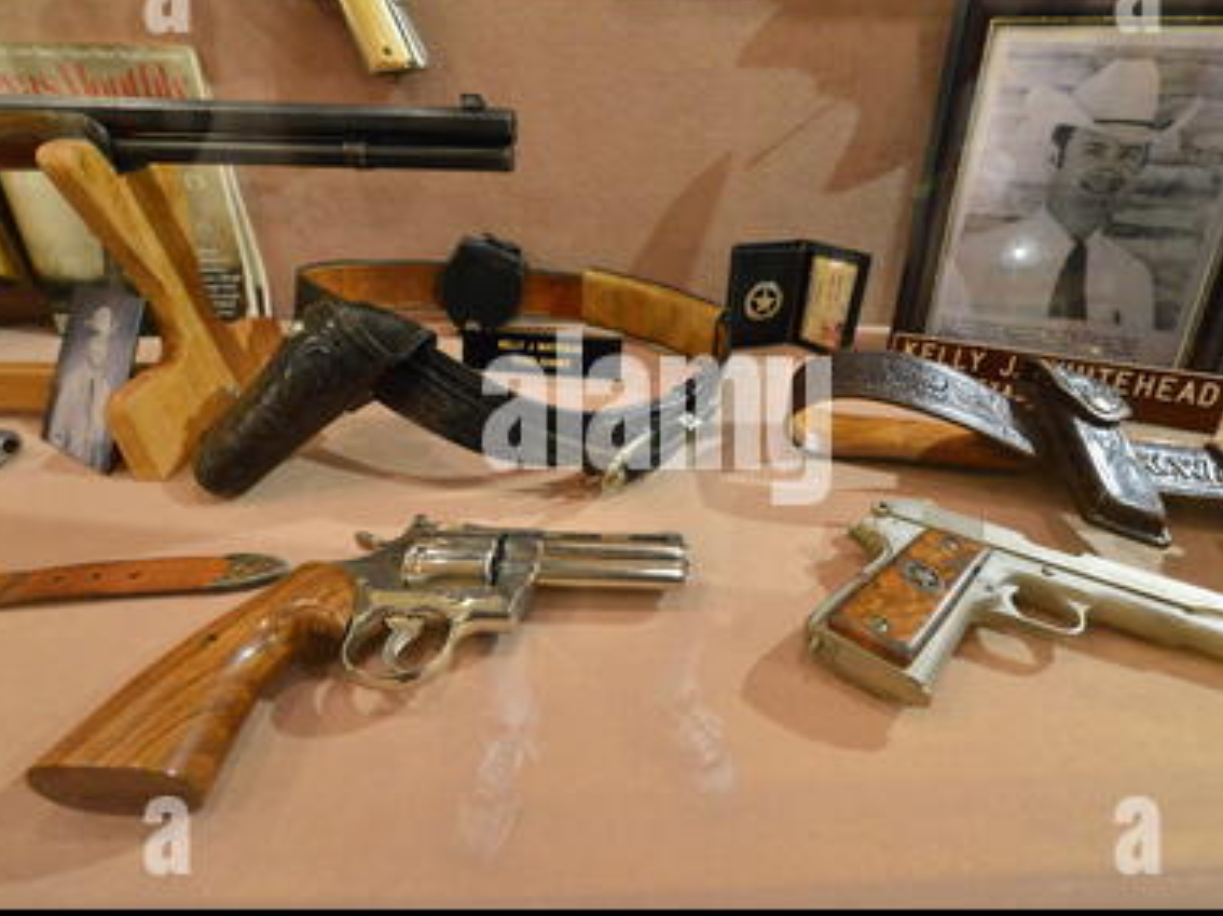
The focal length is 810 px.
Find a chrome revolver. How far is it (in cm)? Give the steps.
Pixel: (318, 623)
Opposite edges: (33, 771), (681, 538)
Size in the image = √((681 - 33)² + (771 - 538)²) = 689 px
Real size ≈ 28.2 cm
Depth = focal length · real size / size in the image = 810 · 28.2 / 689 = 33.2 cm
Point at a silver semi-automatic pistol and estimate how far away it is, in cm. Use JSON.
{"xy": [998, 593], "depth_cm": 36.0}
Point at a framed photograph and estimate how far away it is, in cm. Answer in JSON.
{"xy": [1114, 163], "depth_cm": 51.5}
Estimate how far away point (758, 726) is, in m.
0.324
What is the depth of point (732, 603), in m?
0.380
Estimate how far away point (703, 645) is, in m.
0.358
